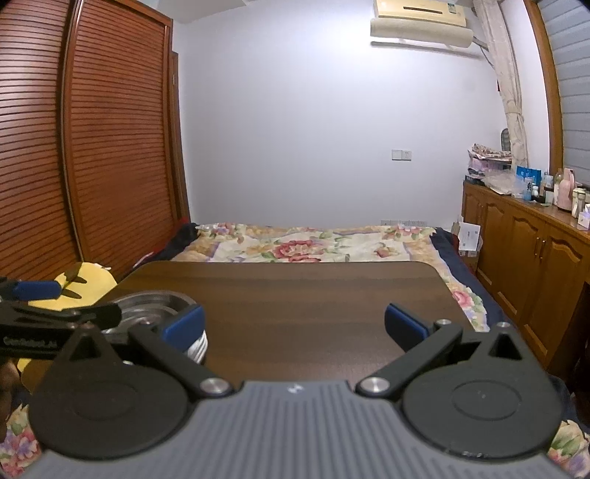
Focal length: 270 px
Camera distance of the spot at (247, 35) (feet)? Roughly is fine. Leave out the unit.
6

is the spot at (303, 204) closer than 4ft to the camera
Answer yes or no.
No

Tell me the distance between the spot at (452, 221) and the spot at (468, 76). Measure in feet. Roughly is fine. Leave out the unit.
4

